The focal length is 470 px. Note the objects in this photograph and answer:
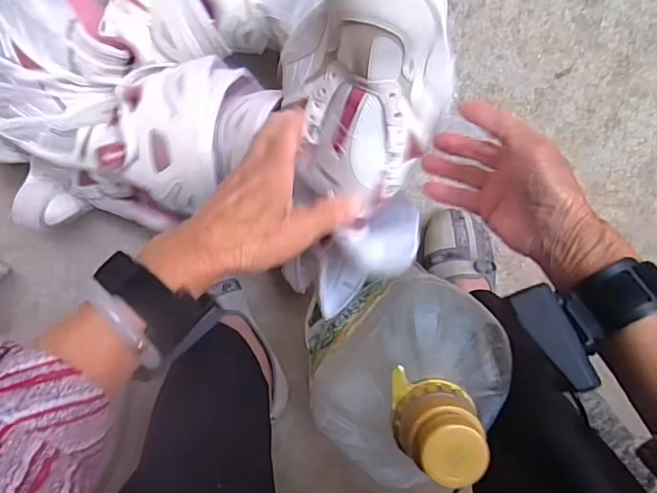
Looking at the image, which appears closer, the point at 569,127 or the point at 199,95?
the point at 199,95

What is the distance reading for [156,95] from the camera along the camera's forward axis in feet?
1.23

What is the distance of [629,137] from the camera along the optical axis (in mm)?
640

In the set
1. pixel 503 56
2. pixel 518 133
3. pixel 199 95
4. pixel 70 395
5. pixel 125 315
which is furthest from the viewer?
pixel 503 56

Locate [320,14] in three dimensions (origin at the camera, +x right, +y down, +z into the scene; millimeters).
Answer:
(-6, -174, 342)

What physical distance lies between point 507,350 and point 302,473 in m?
0.40

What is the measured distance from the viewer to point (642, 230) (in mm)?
661

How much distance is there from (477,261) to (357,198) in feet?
0.84

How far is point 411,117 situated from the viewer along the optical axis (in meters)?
0.37

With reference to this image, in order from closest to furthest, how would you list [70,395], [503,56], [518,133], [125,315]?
[70,395]
[125,315]
[518,133]
[503,56]

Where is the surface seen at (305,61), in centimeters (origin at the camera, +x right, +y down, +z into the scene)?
(-1.9, -14.9, 36.9)

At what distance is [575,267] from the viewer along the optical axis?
31.7 cm

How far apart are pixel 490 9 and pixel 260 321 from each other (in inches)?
20.00

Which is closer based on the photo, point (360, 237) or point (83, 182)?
point (360, 237)

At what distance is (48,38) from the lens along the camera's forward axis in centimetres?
39.2

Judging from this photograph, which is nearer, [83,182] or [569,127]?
[83,182]

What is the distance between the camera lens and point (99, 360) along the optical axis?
0.23 m

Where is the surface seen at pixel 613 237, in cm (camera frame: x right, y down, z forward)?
(18.0, -0.6, 30.6)

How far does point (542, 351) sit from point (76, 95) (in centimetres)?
43.9

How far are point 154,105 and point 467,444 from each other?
33.6cm

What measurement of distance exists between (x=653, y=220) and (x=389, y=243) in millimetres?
475

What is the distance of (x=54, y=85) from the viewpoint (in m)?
0.41

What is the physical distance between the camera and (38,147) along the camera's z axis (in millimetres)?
429
